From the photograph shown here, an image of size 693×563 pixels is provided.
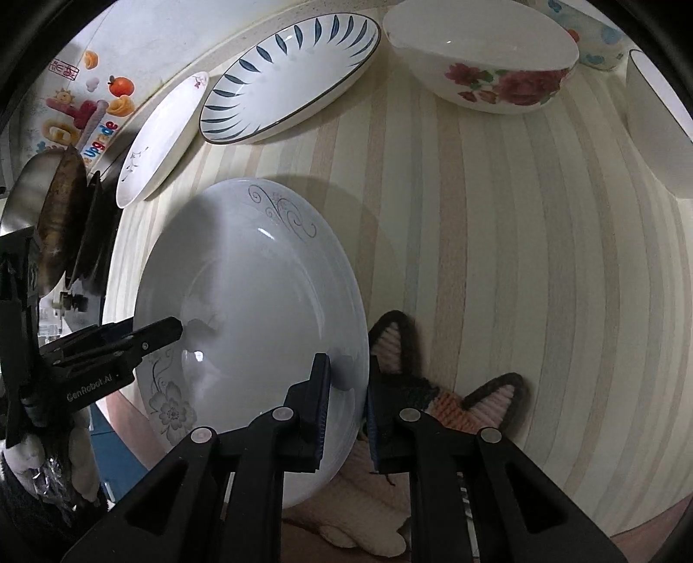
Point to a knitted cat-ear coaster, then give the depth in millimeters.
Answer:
(437,399), 116 millimeters

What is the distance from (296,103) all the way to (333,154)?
7.6 cm

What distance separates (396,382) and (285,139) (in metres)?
0.179

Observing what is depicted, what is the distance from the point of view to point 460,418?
0.361ft

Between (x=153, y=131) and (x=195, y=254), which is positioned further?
(x=153, y=131)

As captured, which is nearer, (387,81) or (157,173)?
(387,81)

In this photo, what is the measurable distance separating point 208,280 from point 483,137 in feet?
0.644

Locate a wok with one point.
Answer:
[56,217]

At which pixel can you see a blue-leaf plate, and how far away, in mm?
(293, 73), 183 mm

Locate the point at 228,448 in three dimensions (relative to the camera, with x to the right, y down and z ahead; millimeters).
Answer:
(-34, 44, 63)

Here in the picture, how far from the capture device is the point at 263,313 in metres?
0.146

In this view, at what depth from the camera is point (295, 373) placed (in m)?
0.135

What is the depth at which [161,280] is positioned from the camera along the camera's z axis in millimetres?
164

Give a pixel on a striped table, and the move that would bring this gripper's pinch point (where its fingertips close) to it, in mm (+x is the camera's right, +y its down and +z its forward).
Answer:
(519, 259), offset (83, -54, -21)

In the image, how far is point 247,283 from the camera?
0.152m

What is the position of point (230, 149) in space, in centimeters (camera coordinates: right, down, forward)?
(-10.1, -12.8, 19.5)

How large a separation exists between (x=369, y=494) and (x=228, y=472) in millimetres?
97

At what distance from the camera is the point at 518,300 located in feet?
0.352

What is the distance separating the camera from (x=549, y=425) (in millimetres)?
92

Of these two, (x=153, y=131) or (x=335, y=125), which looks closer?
(x=335, y=125)

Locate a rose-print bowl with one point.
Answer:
(489, 60)

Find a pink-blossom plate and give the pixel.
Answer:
(160, 138)

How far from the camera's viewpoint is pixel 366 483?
0.122 metres
